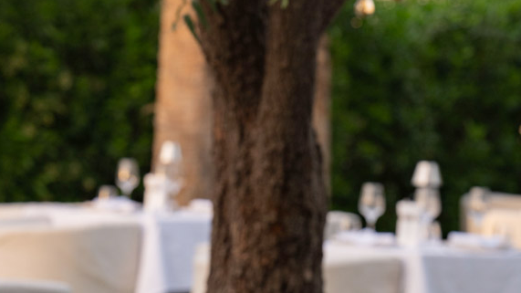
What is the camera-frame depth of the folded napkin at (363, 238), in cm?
1464.8
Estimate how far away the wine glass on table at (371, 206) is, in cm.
1500.0
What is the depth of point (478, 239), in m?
14.164
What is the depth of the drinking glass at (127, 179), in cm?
1734.4
